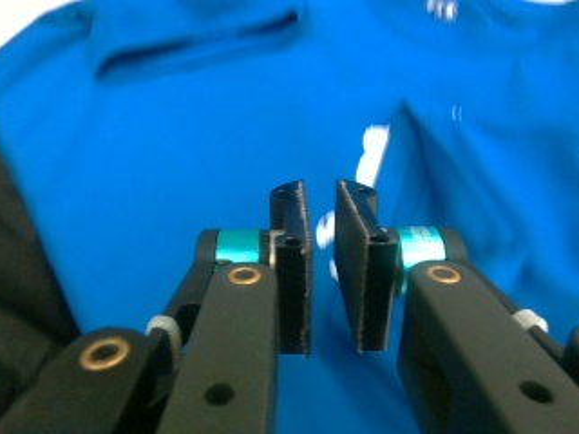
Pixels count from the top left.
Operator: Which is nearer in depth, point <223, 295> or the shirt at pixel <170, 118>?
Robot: point <223, 295>
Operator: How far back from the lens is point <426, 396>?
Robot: 6.4 centimetres
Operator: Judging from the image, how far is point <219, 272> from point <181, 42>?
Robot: 17.1 centimetres
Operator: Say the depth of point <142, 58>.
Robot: 20.8 centimetres
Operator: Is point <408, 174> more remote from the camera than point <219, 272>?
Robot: yes
